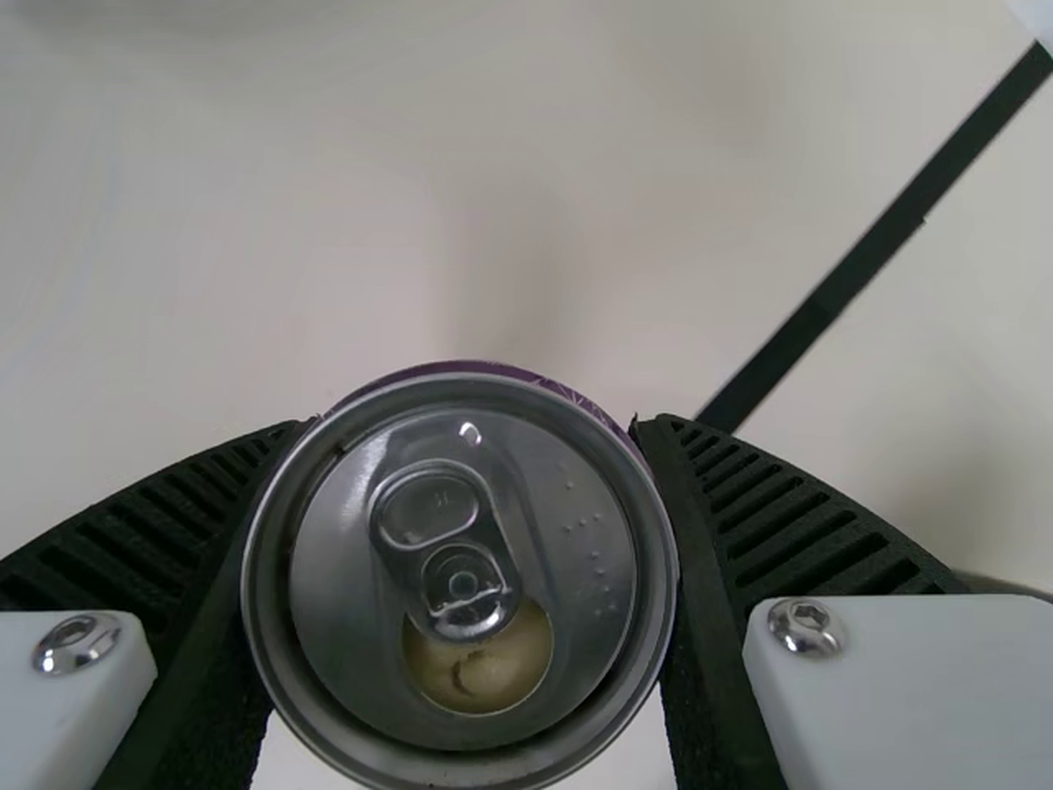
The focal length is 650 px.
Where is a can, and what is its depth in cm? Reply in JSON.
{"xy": [458, 571], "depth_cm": 8.1}
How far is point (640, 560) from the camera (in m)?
0.086
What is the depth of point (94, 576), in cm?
7.6
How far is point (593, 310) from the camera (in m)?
0.300
